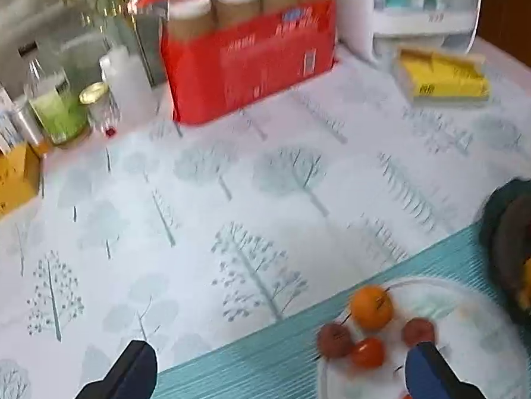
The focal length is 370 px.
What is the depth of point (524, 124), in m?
0.46
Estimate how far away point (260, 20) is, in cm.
41.1
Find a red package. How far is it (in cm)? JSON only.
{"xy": [217, 72], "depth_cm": 44.1}
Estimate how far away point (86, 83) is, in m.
0.49
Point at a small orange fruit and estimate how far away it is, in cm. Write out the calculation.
Pixel: (373, 309)
Edges: (358, 289), (385, 325)
Size in the image = sqrt((385 - 358)^2 + (325 - 289)^2) = 45 px
Real size: about 3.9 cm
Depth = focal length * real size / size in the image = 370 * 3.9 / 45 = 32.1 cm
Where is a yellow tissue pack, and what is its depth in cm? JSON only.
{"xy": [426, 72], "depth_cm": 46.2}
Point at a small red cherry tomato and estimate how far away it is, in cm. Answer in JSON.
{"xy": [366, 355], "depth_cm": 28.3}
